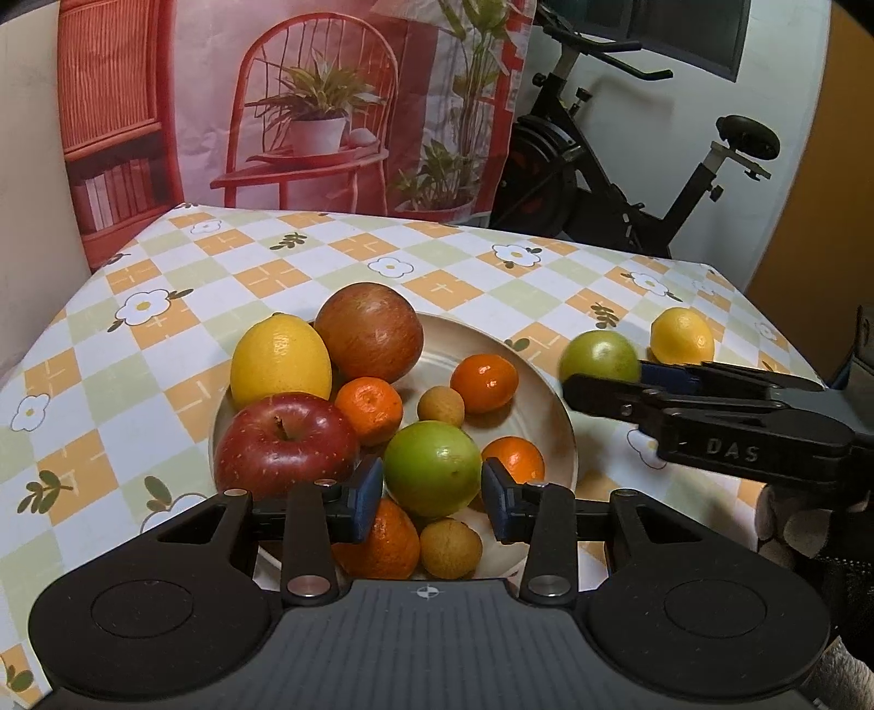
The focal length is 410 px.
Give the depth of the green lime at pixel (x=596, y=353) relative to the camera. Tell me briefly.

Roughly 19.8 cm from the viewpoint.

Edge to edge, how wide is the brownish fruit at pixel (x=371, y=333)? Tell me briefly.

About 5.5 cm.

Can you tell me whether the brownish fruit at pixel (x=371, y=333) or the small brown fruit at pixel (x=450, y=545) is closer to the camera? Answer in a sentence.

It looks like the small brown fruit is nearer.

